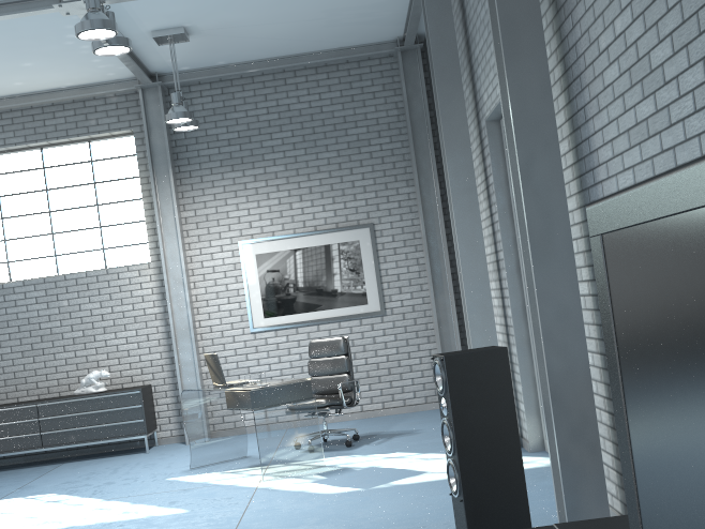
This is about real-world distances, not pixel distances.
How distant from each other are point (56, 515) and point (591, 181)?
4723 millimetres

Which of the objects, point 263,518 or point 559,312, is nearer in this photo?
point 559,312

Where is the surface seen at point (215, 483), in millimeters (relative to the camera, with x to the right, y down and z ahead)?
(-1083, 1737, 7439)

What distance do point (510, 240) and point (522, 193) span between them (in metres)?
2.62

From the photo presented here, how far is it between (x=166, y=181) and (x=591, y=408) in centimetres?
675

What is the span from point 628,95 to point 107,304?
25.4 ft

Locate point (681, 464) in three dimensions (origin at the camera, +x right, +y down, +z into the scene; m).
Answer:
(0.54, 0.33, 1.56)

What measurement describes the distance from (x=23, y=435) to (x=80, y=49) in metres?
4.01

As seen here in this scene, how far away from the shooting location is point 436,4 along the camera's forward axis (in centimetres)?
738

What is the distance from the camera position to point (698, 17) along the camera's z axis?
297 cm

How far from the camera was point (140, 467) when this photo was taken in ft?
29.0

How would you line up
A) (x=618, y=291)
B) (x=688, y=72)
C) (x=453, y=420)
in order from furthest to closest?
1. (x=453, y=420)
2. (x=688, y=72)
3. (x=618, y=291)

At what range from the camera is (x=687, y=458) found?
153 centimetres

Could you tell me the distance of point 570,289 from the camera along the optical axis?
4.49 m

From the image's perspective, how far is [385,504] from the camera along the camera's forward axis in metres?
5.89

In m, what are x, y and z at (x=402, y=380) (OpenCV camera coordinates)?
(0.54, 1.27, 10.37)

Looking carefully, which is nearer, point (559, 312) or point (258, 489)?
point (559, 312)

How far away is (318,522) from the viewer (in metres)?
5.64

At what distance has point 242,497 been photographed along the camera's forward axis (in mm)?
6721

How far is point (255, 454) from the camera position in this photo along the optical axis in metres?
8.72

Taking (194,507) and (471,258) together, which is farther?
(471,258)

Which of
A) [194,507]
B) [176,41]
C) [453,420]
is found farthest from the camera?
[176,41]

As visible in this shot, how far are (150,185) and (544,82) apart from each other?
22.0 ft
